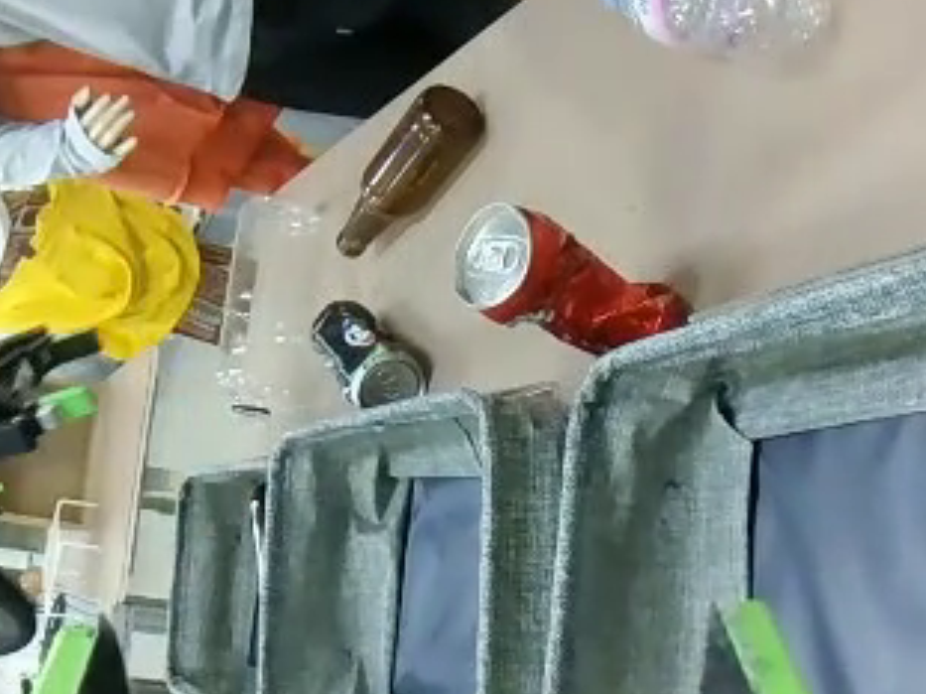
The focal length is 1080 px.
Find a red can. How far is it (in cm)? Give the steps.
Pixel: (564, 284)
Edge pixels: (554, 336), (585, 246)
Size in the image = √((585 − 554)² + (336 − 246)²) = 95 px
True size ≈ 4.6 cm
Distance = focal length × true size / size in the image = 1080 × 4.6 / 95 = 52.3 cm
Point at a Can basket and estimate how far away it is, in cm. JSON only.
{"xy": [861, 320], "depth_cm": 34.9}
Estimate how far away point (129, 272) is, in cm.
278.3
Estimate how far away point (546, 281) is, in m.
0.489
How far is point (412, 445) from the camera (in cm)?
72.1
